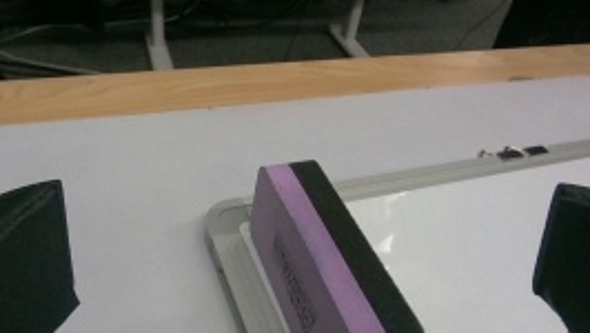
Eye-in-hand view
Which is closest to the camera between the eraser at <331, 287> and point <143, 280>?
eraser at <331, 287>
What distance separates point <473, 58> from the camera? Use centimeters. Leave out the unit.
54.5
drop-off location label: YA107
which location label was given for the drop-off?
YA107
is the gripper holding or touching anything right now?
No, the fingers are open and not touching anything.
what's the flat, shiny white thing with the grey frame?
a whiteboard
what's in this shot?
A purple and black block that looks like a whiteboard eraser stands at a grey-framed whiteboard on a white table with a wood edge, between two dark gripper fingers.
